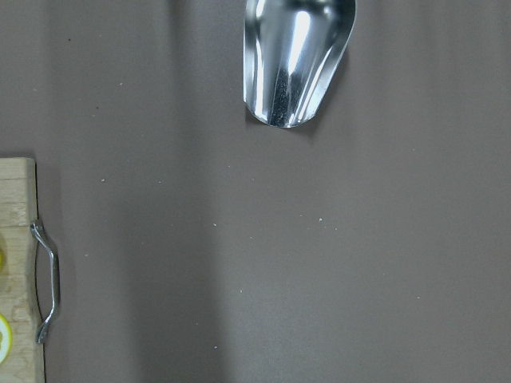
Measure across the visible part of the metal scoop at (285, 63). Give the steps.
Actual size ≈ 8.5 cm
Edge pixels: (244, 63), (338, 63)
Size in the image = 338 - 244 = 94 px
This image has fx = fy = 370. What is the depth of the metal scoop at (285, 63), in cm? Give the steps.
Depth = focal length × actual size / size in the image = 370 × 8.5 / 94 = 33.5 cm
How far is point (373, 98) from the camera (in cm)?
36.4
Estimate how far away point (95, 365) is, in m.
0.36
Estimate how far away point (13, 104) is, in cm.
36.7
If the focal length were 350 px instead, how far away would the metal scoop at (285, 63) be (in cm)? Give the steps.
Depth = focal length × actual size / size in the image = 350 × 8.5 / 94 = 31.6 cm
